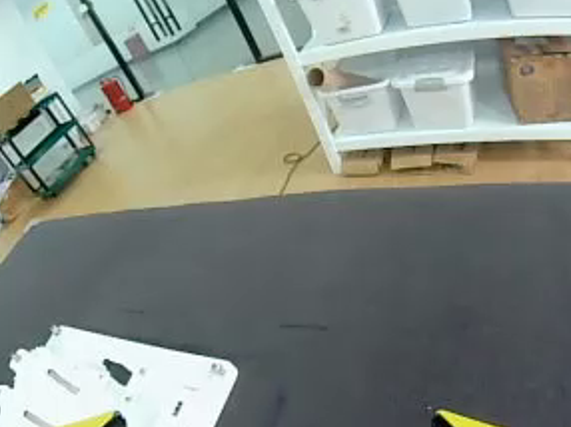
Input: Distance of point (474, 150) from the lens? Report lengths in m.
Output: Roughly 1.44 m.
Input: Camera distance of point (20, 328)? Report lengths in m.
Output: Its depth is about 0.55 m.
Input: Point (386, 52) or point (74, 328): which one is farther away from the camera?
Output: Probably point (386, 52).
